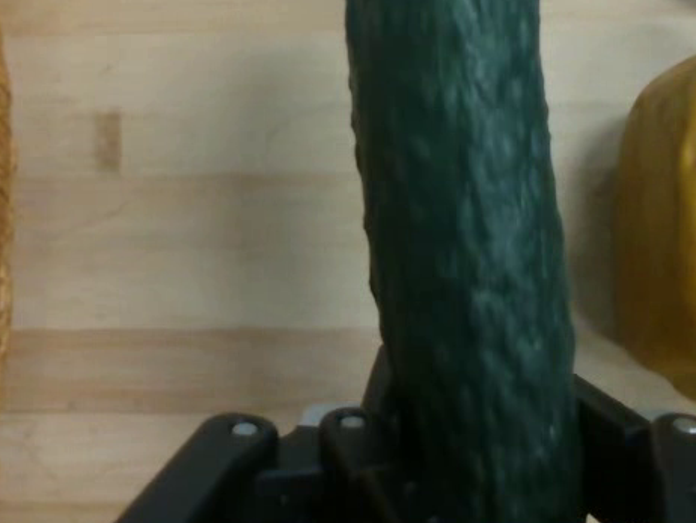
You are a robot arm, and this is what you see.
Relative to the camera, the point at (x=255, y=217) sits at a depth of 11 in.
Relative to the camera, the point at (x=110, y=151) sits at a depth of 11 in.
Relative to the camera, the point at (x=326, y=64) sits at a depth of 11 in.
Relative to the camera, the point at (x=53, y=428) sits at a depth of 10 in.
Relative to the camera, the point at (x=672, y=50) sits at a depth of 11 in.
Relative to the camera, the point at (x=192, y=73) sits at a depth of 11 in.
